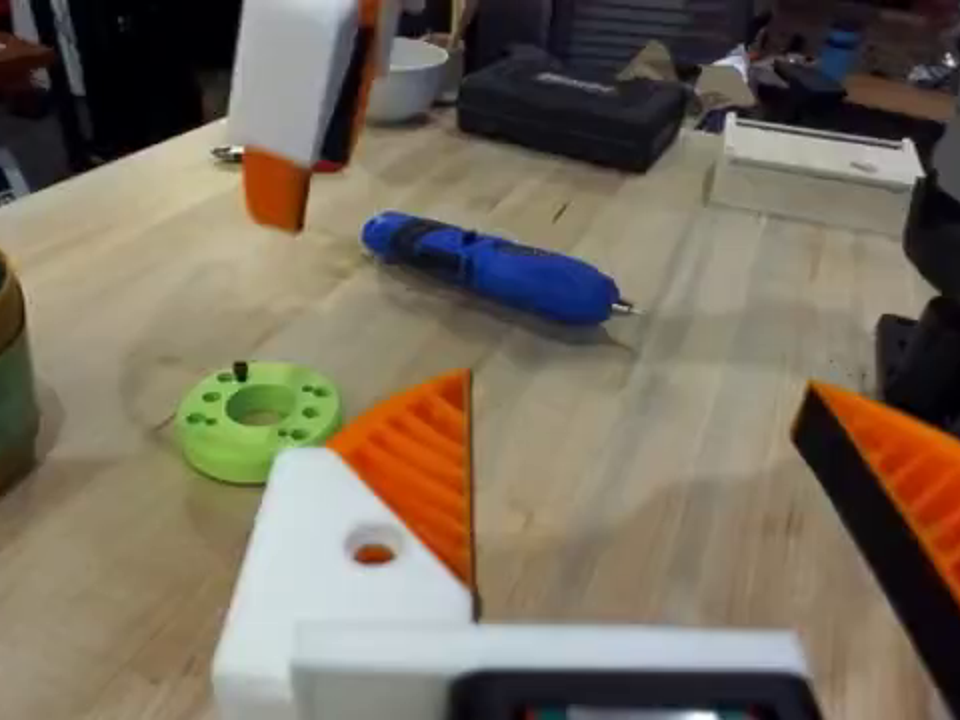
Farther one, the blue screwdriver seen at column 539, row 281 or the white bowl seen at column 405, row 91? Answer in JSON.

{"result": "white bowl"}

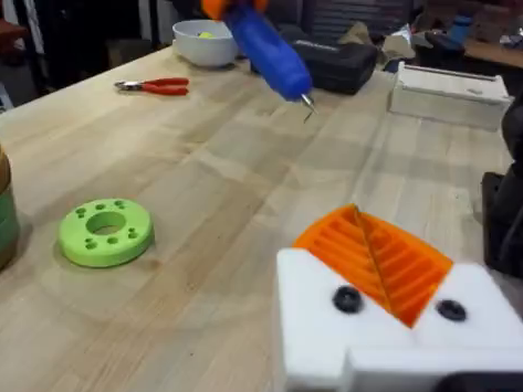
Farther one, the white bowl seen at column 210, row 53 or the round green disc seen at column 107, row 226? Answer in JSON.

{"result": "white bowl"}

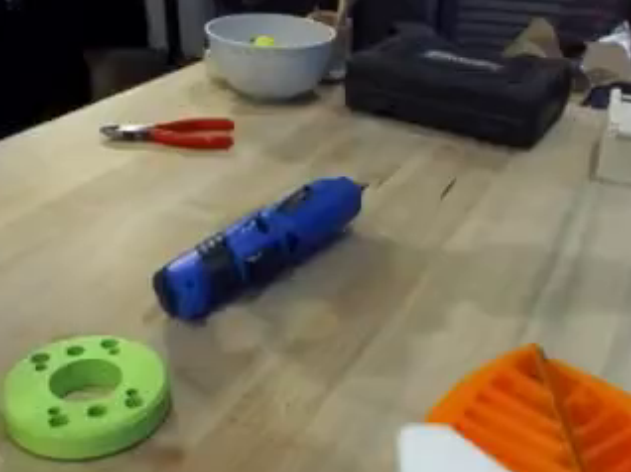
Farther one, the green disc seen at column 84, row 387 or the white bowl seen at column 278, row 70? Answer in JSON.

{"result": "white bowl"}

